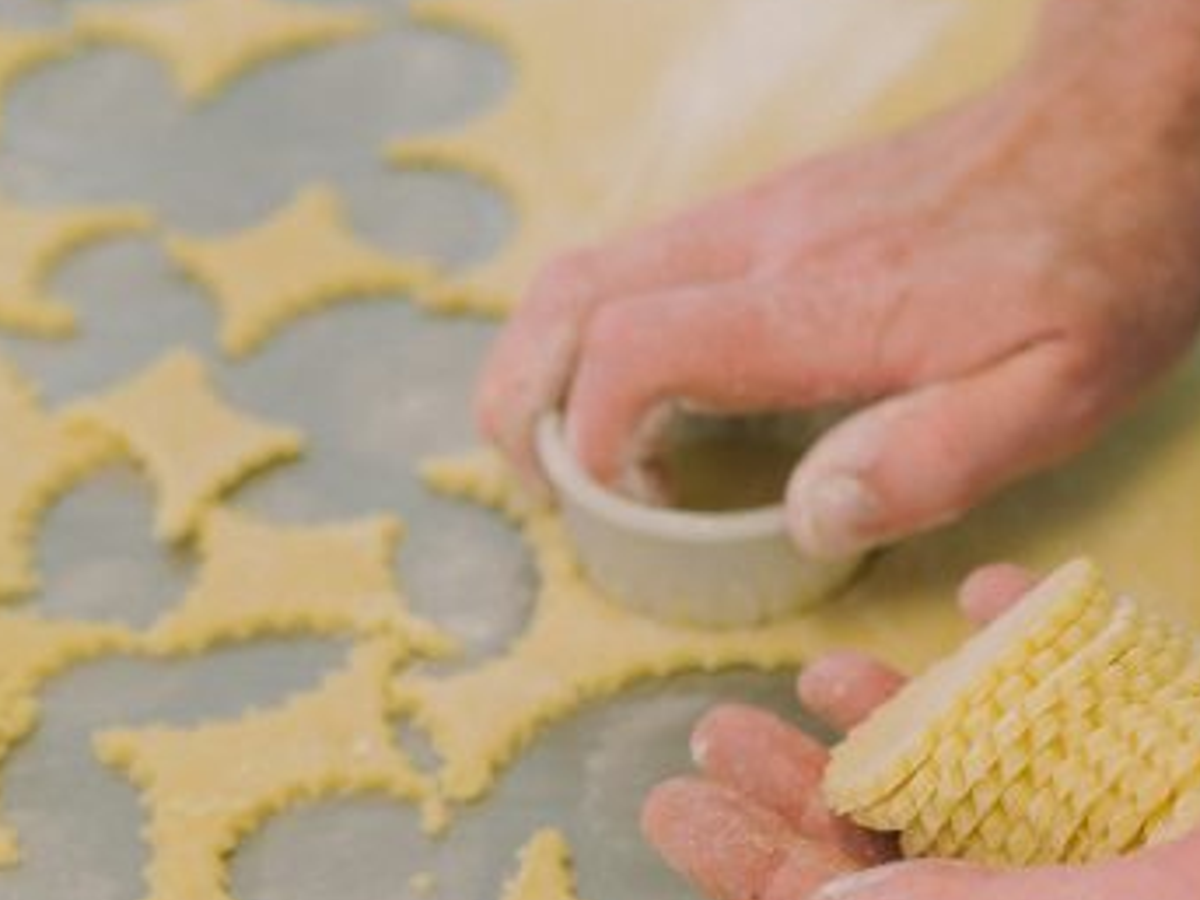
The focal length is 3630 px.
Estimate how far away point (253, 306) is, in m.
0.81
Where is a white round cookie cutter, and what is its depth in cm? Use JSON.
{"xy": [687, 548], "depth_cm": 73.1}
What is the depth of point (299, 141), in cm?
85.9
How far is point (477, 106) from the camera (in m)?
0.87
